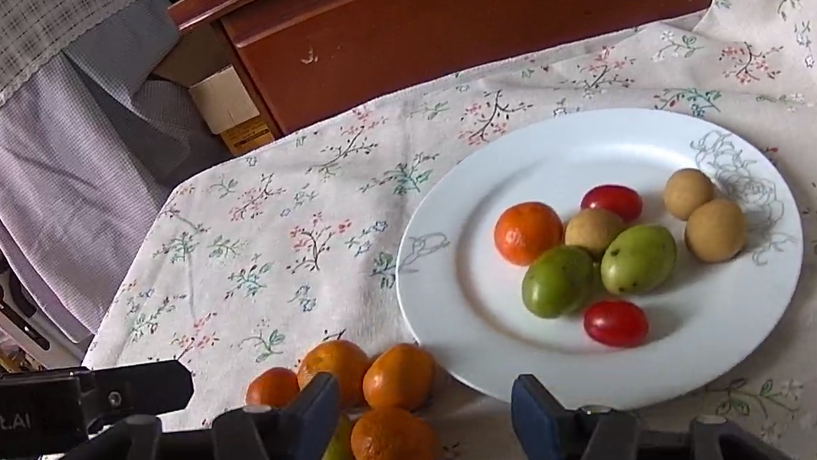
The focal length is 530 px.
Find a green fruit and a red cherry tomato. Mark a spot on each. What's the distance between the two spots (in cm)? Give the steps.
Green fruit: pixel (558, 280), depth ≈ 21.9 cm
Red cherry tomato: pixel (610, 323), depth ≈ 20.3 cm
Offset across the image ≈ 2.4 cm
Depth offset = 21.9 − 20.3 = 1.6 cm
Straight-line distance = √(offset across the image² + depth offset²) = √(2.4² + 1.6²) = 2.9 cm
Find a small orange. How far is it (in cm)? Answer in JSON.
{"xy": [395, 446], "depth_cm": 19.2}
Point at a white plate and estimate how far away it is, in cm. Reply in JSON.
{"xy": [459, 297], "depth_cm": 25.6}
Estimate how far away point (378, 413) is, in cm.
20.2
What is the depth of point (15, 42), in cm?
44.7
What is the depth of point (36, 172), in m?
0.536
